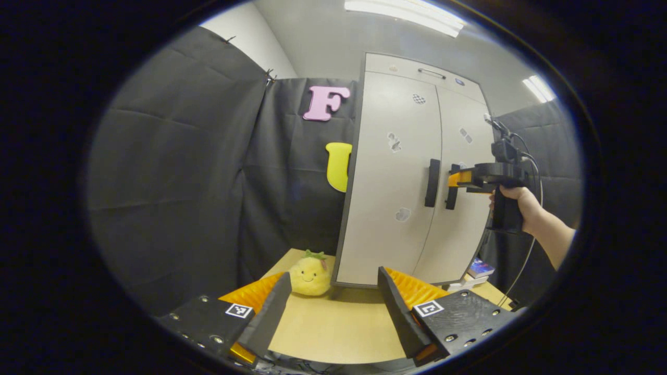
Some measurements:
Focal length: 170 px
I want the one farther from the camera, the point at (414, 235) or the point at (217, 264).
[1] the point at (414, 235) [2] the point at (217, 264)
-> 2
Given the point at (280, 244) and the point at (231, 98), return the one farther from the camera.
[1] the point at (280, 244) [2] the point at (231, 98)
-> 1
The point at (325, 241) and the point at (414, 235): distance?
[1] 660 millimeters [2] 1075 millimeters [3] 406 millimeters [4] 1751 millimeters
-> 1
Please tell me the depth of the point at (325, 241) as seen from the camera.
[1] 240 millimeters [2] 117 millimeters [3] 492 millimeters [4] 1008 millimeters
-> 4
Let me know the depth of the point at (323, 312).
[1] 939 millimeters [2] 227 millimeters [3] 462 millimeters [4] 112 millimeters
-> 3
Straight-line distance, the point at (280, 244) to the point at (323, 312)?
[1] 661 millimeters [2] 335 millimeters
-> 1
distance the point at (217, 264) and the point at (231, 98)
[1] 2182 millimeters [2] 1099 millimeters
-> 2
